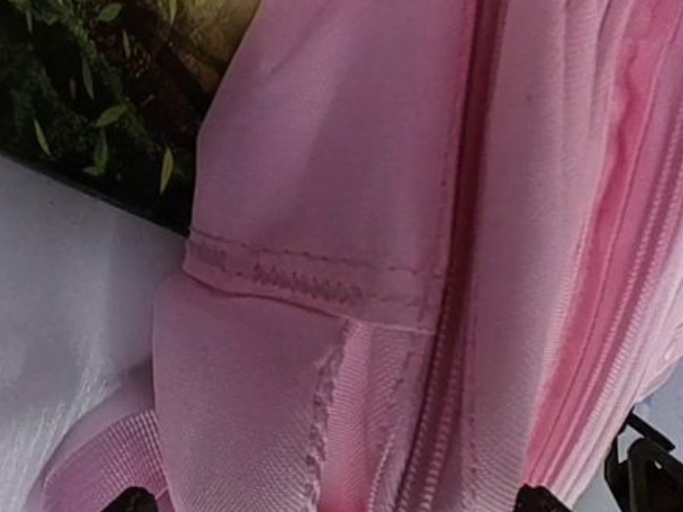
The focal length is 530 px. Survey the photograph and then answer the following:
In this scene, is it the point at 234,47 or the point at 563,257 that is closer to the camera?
the point at 563,257

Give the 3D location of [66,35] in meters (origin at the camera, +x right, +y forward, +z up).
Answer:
(-0.047, 0.078, 0.038)

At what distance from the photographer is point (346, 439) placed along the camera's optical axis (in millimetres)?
82

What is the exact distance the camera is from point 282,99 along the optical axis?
0.284 ft

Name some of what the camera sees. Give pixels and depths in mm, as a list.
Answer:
- dark green illustrated book (43, 19): 74 mm

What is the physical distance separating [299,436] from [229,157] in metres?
0.049

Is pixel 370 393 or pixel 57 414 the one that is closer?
pixel 370 393

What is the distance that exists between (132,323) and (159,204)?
3.3 cm

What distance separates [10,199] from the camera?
9.0 cm

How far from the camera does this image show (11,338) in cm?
9.7

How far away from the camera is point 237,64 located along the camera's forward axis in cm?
9.7

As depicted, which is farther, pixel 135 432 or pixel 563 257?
pixel 135 432

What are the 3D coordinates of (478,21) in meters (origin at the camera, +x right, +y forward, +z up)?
(0.021, 0.074, 0.036)

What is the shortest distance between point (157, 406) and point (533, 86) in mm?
88

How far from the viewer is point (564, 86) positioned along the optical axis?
0.071 m

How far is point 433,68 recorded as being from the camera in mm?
76

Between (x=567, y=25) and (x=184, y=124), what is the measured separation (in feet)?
0.237

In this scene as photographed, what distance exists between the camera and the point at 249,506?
8.4cm
